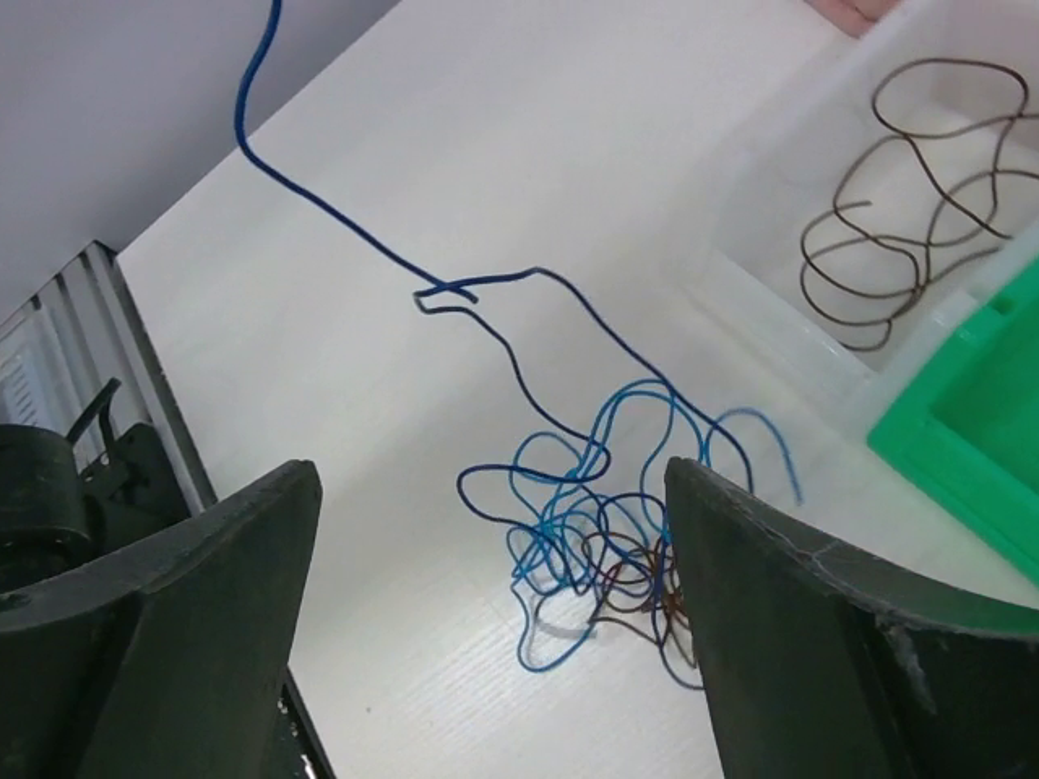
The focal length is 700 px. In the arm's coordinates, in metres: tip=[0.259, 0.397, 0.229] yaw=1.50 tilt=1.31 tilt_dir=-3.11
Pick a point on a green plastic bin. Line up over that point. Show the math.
Green plastic bin: at (1031, 429)
Spot straight below the gripper: (658, 594)
Error right in the picture: about 0.166 m
Error up in the picture: about 0.061 m
Picture right, in the arm's axes = (cos(yaw), sin(yaw)) = (cos(1.50), sin(1.50)) = (0.071, 0.997)
Picture up, in the arm's axes = (-sin(yaw), cos(yaw)) = (-0.997, 0.071)
Move = error right * picture right + error up * picture up = 0.166 * (0.071, 0.997) + 0.061 * (-0.997, 0.071) = (-0.049, 0.170) m
Goal = tip + move = (0.259, 0.397) + (-0.049, 0.170) = (0.210, 0.567) m
Distance to move = sqrt((-0.049)^2 + 0.170^2) = 0.177 m
Lined up to begin with (within 0.02 m)? 0.177 >= 0.02, so no
